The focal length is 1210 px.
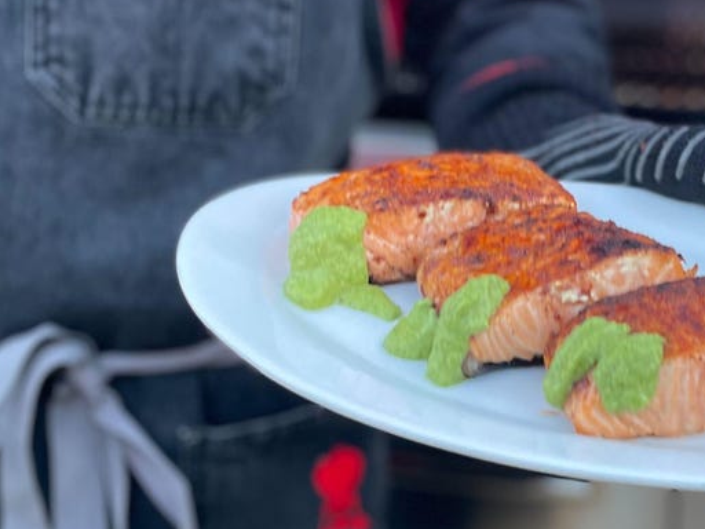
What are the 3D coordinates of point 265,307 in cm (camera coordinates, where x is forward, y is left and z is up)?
(65, 4, -2)

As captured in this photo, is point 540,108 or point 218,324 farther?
point 540,108

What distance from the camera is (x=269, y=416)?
0.99 m

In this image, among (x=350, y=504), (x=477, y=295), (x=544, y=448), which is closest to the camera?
(x=544, y=448)

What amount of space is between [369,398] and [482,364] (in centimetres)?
12

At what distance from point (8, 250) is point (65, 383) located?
0.37 feet

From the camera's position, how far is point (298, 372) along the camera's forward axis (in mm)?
577

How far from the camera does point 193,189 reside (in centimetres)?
90

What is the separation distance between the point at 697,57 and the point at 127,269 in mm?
984

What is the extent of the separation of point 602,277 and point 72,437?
45 cm

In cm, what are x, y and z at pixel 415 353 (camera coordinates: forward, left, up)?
(67, -3, -5)

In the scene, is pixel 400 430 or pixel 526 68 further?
pixel 526 68

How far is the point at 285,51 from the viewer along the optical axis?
89 cm

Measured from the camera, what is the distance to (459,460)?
4.63ft

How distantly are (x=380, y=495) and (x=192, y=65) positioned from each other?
1.48 feet

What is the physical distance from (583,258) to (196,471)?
403mm

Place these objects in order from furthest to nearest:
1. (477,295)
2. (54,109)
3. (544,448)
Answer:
(54,109) > (477,295) > (544,448)

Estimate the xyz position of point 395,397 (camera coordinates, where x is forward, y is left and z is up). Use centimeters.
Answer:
(59, -2, -6)

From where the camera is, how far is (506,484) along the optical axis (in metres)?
1.39

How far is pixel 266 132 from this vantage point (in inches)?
35.6

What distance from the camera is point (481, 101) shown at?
93cm

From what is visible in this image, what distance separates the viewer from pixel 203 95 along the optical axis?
2.86ft

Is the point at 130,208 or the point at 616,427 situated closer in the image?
the point at 616,427
